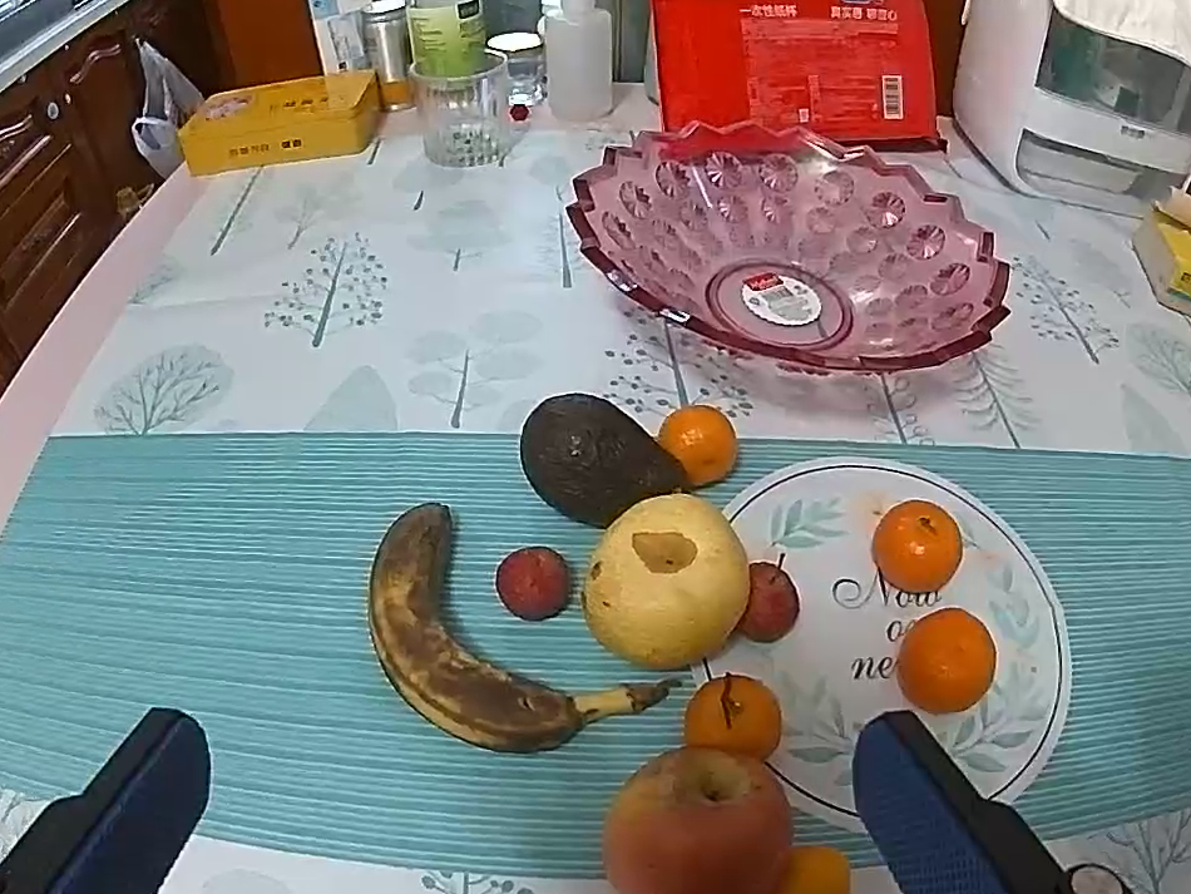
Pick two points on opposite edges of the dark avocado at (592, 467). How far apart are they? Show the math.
Real span ~ 5.5 cm
Edges: (554, 508), (636, 422)
Apparent span = sqrt((636 - 554)**2 + (508 - 422)**2) = 119 px
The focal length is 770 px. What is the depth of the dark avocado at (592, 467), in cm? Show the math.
Distance = focal length * real span / apparent span = 770 * 5.5 / 119 = 35.6 cm
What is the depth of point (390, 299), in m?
0.501
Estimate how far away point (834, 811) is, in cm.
28.2
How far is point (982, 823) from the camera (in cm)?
7.6
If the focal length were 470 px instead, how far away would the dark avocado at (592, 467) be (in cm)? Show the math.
Distance = focal length * real span / apparent span = 470 * 5.5 / 119 = 21.7 cm
